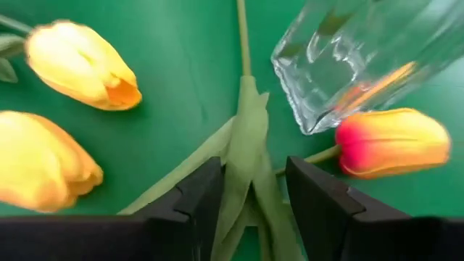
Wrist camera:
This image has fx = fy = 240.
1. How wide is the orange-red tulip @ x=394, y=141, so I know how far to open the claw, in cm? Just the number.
2.7
